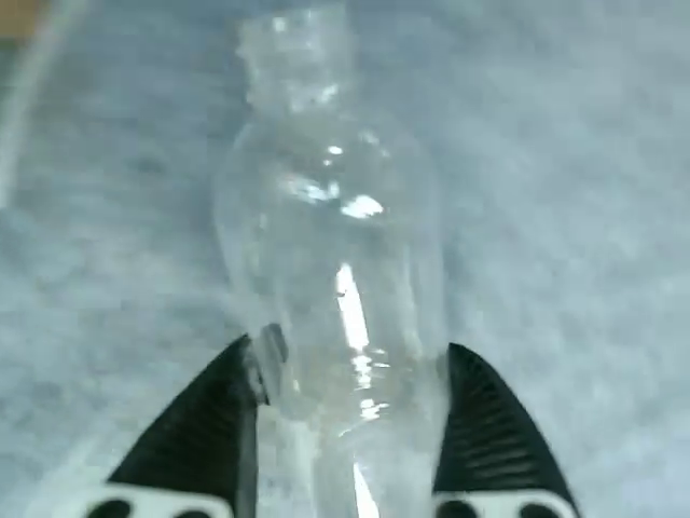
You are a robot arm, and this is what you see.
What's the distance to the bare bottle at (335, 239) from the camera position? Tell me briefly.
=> Looks like 5 in.
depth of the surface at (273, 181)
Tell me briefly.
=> Somewhere near 4 in.
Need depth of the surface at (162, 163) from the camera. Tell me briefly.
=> Around 5 in.
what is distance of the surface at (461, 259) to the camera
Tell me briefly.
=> Looks like 5 in.
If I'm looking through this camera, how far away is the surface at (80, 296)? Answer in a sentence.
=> The surface at (80, 296) sits about 6 in away.
